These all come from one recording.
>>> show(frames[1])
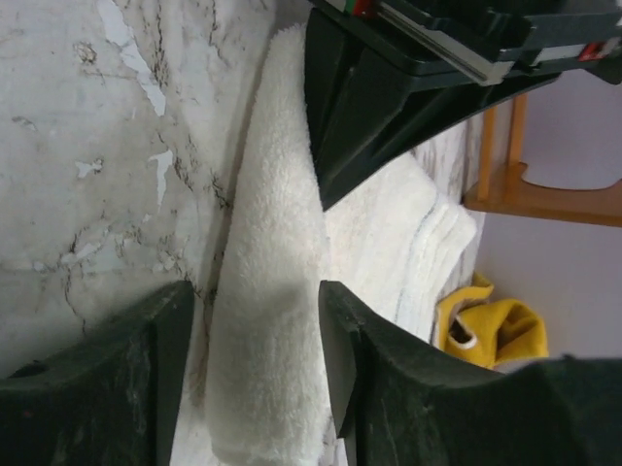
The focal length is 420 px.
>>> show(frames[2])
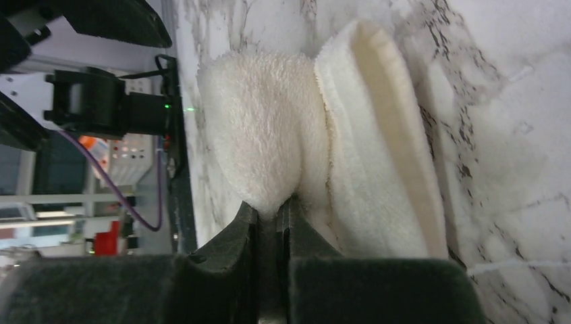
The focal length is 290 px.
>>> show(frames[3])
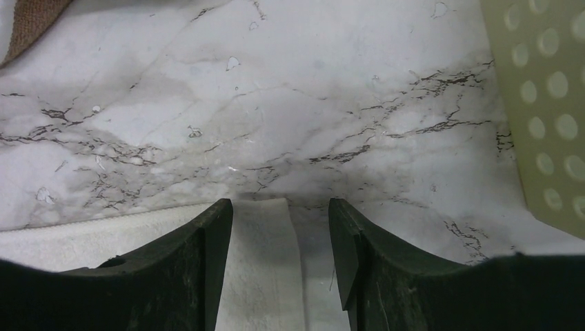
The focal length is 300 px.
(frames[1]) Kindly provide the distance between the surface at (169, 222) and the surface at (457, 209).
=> Approx. 10.5 inches.
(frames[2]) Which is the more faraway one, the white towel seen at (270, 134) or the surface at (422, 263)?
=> The white towel seen at (270, 134).
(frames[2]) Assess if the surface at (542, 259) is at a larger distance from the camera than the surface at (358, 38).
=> No.
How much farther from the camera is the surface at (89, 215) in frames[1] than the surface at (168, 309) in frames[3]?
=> 1.7 inches.
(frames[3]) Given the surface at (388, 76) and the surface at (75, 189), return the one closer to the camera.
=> The surface at (388, 76).
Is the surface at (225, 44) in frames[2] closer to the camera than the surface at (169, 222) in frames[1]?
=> No.
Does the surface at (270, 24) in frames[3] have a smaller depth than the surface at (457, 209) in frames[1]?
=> Yes.
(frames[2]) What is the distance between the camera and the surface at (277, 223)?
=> Approx. 4.2 inches.
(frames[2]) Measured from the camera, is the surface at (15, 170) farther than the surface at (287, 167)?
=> Yes.
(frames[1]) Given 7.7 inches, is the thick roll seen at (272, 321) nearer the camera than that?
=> Yes.
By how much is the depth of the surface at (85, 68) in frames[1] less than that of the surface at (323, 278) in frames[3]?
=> 1.9 inches.
